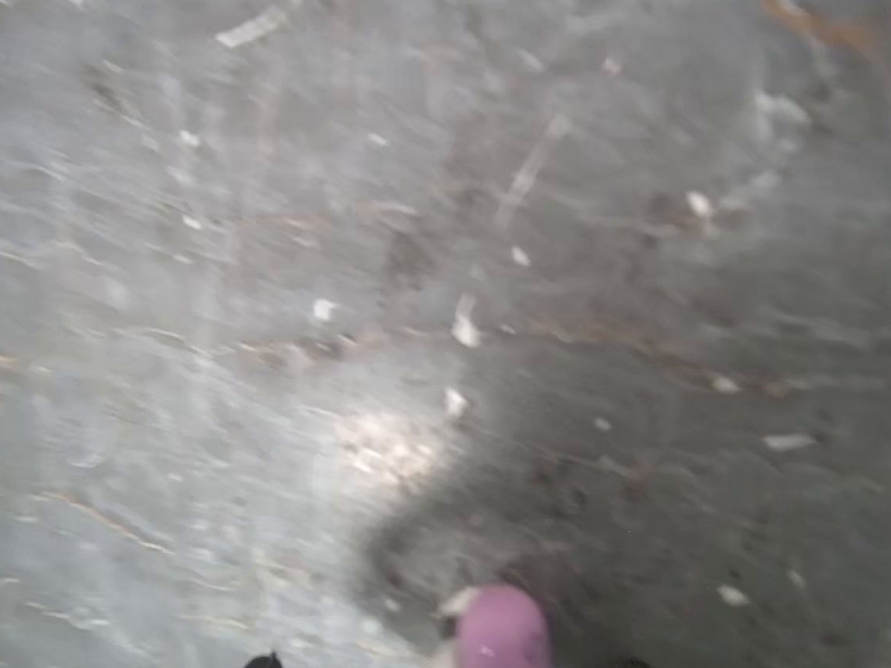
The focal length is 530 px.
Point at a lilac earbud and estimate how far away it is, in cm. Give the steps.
Position in the image: (505, 662)
Endpoints: (453, 651), (550, 651)
Size in the image = 550 - 453 = 97 px
Real size ≈ 1.9 cm
Depth = focal length × real size / size in the image = 530 × 1.9 / 97 = 10.4 cm
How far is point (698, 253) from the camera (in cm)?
7.9
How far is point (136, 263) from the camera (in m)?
0.11
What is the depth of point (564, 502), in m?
0.09
